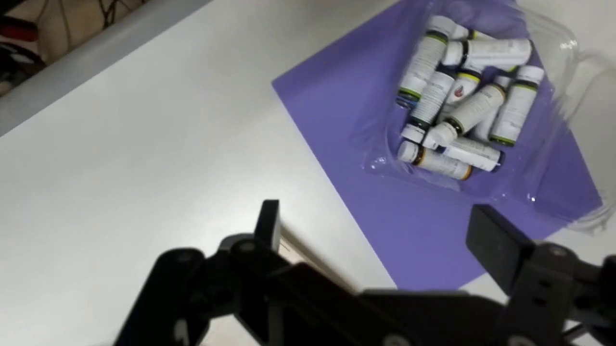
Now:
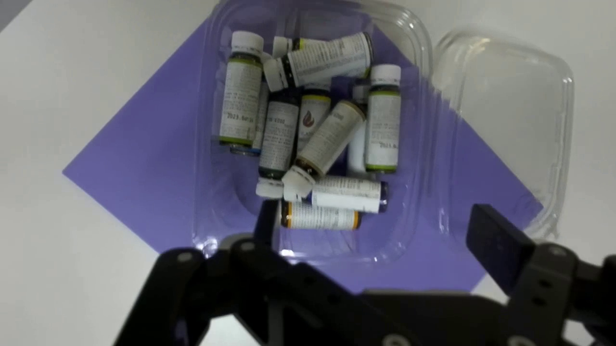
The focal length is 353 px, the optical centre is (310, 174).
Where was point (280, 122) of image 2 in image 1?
[439, 88]
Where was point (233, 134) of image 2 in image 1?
[414, 88]
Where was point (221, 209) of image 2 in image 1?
[370, 140]
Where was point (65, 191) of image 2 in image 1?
[271, 97]
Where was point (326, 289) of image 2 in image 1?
on the gripper
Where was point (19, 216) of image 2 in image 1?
[236, 106]
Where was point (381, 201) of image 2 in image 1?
[497, 163]
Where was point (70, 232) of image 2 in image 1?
[265, 127]
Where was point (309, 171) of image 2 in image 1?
[456, 128]
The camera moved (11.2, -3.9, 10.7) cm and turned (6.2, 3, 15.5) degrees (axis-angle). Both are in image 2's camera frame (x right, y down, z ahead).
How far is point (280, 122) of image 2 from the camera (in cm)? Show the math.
In image 1: (439, 88)
Lens distortion: small
Without the rotation = (439, 88) rotated by (-6.2, -3, -15.5) degrees = (394, 101)
Shift in x = 394 − 280 = 114 px
Pixels from centre = 394 − 310 = 84 px
Depth = (focal length × move right − pixels from centre × move ahead) / shift = (353 × 11.2 − 84 × 10.7) / 114 = (3953.6 − 898.8) / 114 = 3054.8 / 114 = 26.8 cm
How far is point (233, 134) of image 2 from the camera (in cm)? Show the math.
In image 1: (414, 88)
Lens distortion: small
Without the rotation = (414, 88) rotated by (-6.2, -3, -15.5) degrees = (372, 107)
Shift in x = 372 − 233 = 139 px
Pixels from centre = 372 − 310 = 62 px
Depth = (focal length × move right − pixels from centre × move ahead) / shift = (353 × 11.2 − 62 × 10.7) / 139 = (3953.6 − 663.4) / 139 = 3290.2 / 139 = 23.7 cm
